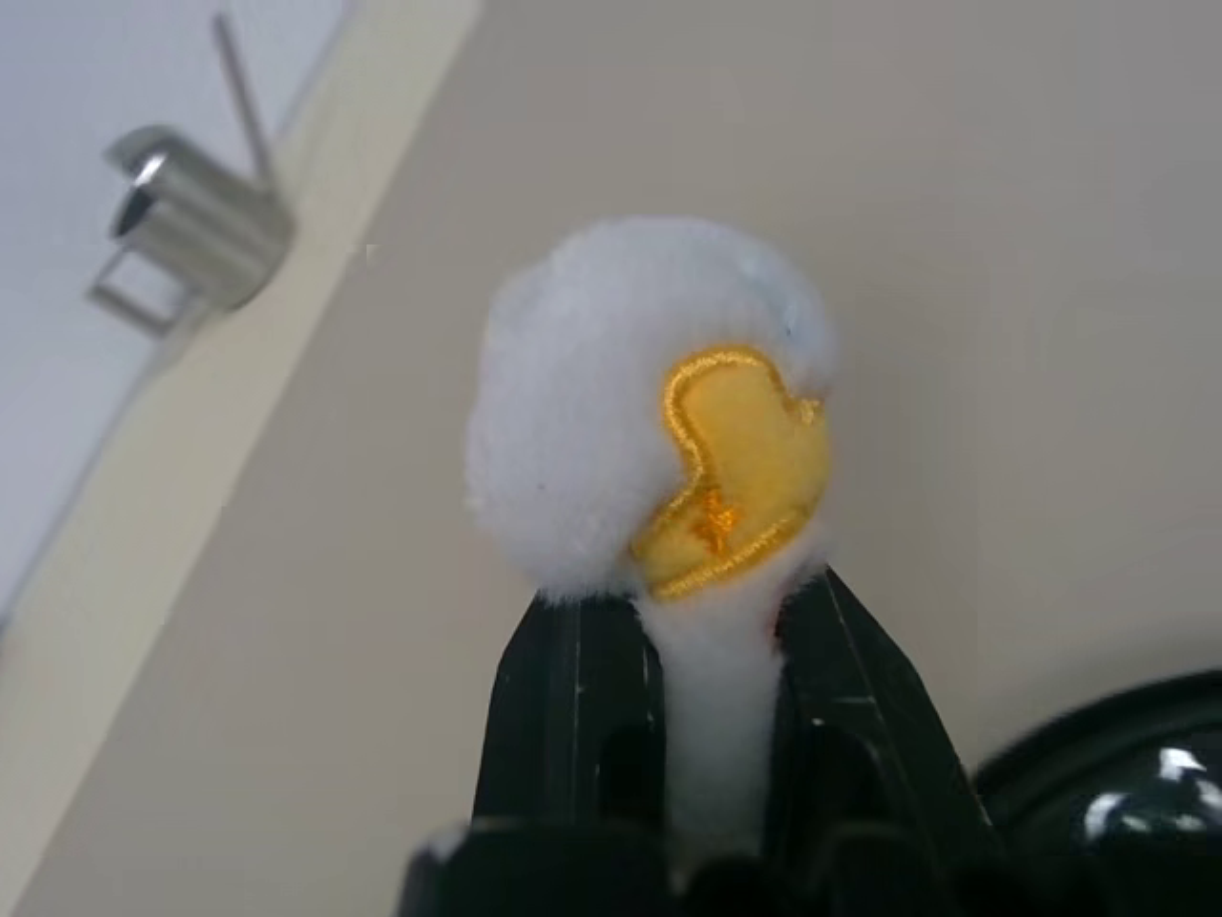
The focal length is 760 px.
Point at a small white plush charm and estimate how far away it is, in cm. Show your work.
Location: (646, 438)
Edge pixels: (480, 523), (820, 551)
Apparent size = √((820 - 480)² + (551 - 523)²) = 341 px
Actual size ≈ 3.2 cm
Depth = focal length × actual size / apparent size = 760 × 3.2 / 341 = 7.1 cm
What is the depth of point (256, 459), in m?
0.376
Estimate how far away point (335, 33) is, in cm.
54.1
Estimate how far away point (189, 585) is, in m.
0.360
